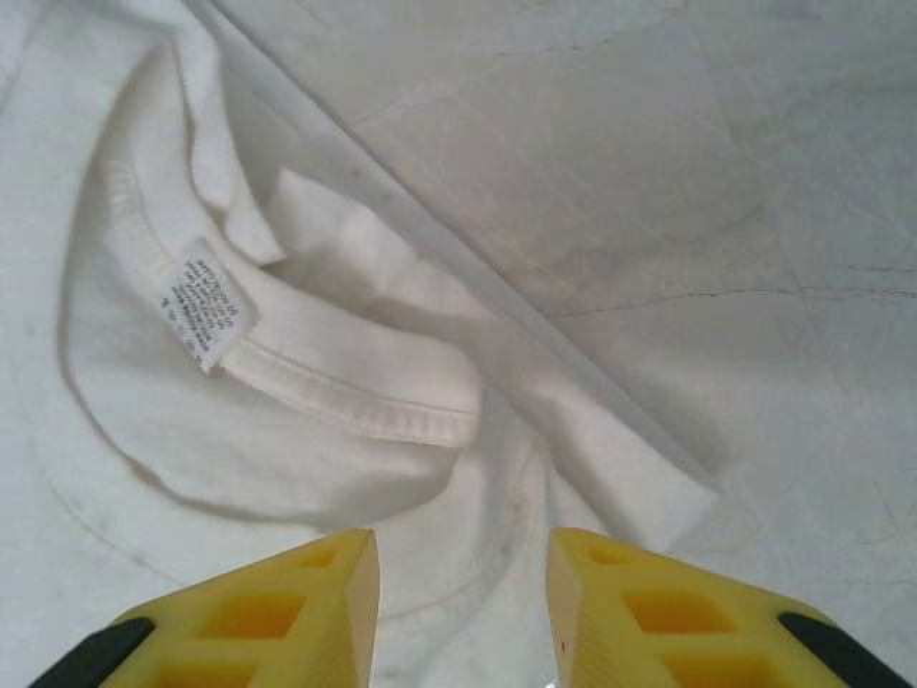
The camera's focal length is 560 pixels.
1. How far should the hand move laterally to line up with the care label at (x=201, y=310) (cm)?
left: 6.8
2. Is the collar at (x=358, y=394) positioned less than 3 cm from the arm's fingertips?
No
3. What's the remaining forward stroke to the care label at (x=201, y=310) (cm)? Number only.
6.8
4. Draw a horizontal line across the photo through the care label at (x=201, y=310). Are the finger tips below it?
Yes
